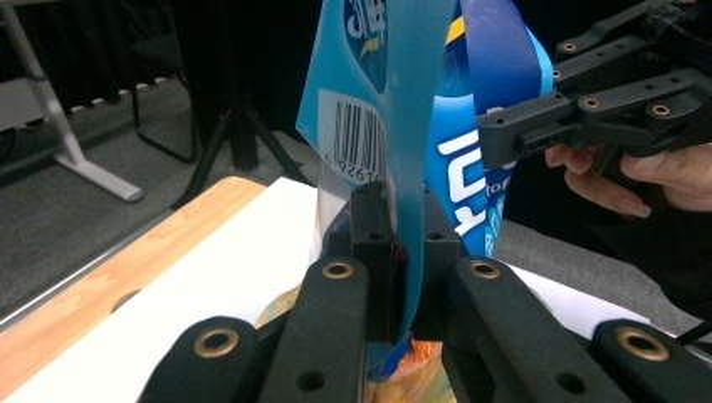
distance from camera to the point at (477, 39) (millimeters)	144
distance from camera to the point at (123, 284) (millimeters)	411
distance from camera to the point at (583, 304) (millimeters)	413
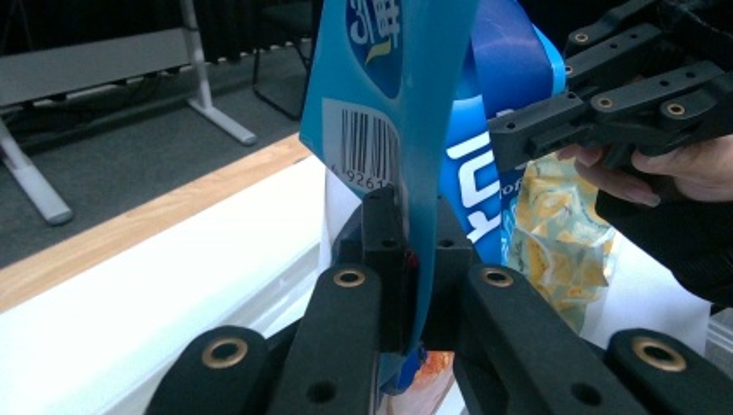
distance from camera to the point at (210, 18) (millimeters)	2073
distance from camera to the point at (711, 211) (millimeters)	203
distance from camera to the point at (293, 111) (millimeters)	1853
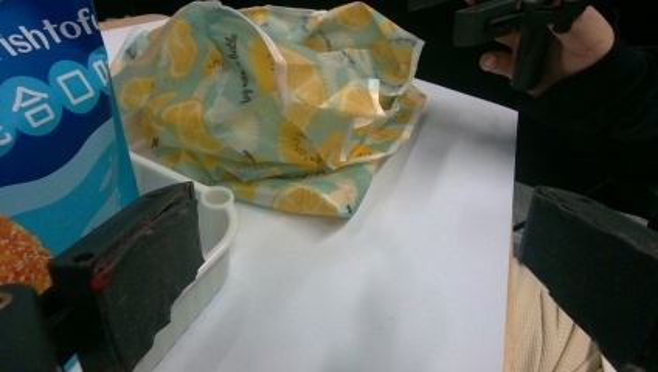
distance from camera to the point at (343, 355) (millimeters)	155
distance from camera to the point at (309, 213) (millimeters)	214
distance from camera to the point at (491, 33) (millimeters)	222
